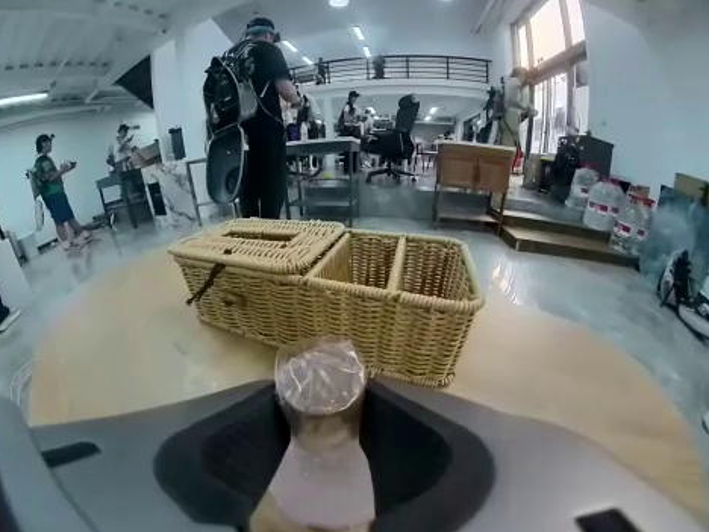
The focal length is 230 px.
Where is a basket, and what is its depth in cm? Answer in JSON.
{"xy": [405, 296], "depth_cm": 15.5}
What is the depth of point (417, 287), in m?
0.278
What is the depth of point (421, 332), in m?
0.163
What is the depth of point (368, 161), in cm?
306.9
